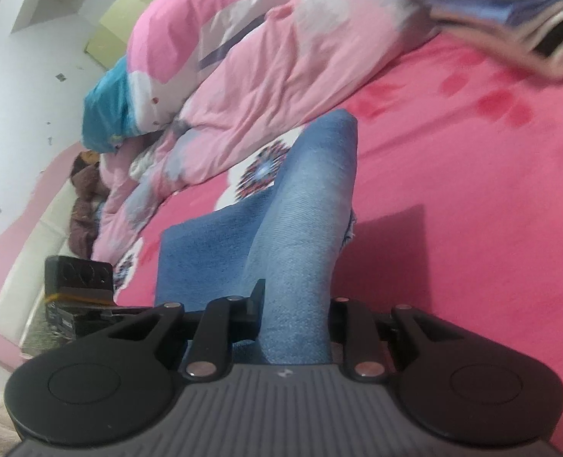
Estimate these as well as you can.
How far from the camera would you say the rumpled pink quilt @ 260,59 is?
Looks like 498 mm.

Pick the farther one: the jeans @ 302,219 or the teal pillow @ 108,108.
the teal pillow

Estimate depth: point 443,42.
Around 331 mm.

What depth would a depth sensor at the camera report for point 56,127?
Around 1401 mm.

